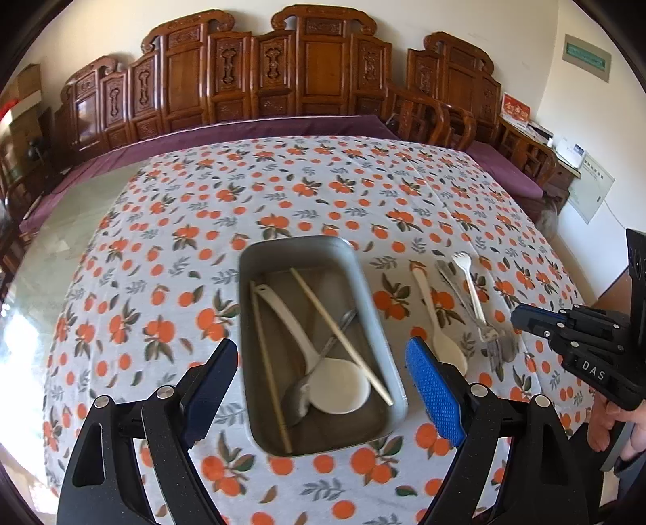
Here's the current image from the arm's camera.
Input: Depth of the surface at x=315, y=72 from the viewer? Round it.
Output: 92 cm
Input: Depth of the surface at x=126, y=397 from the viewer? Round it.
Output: 19 cm
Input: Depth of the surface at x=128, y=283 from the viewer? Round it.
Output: 28 cm
